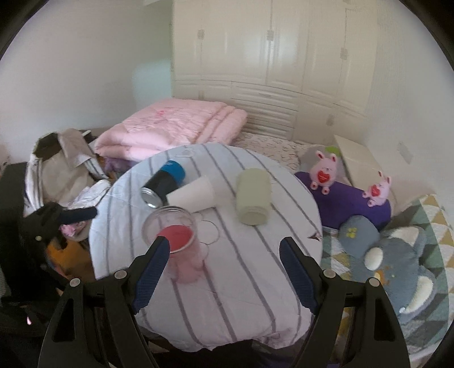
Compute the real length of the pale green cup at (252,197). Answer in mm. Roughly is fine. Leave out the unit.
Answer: 121
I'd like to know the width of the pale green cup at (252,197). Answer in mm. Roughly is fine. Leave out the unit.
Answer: 71
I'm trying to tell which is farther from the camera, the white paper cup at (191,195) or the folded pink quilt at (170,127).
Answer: folded pink quilt
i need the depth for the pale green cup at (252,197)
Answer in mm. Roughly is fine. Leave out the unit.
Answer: 329
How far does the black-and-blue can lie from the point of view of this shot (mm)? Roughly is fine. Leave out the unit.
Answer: 365
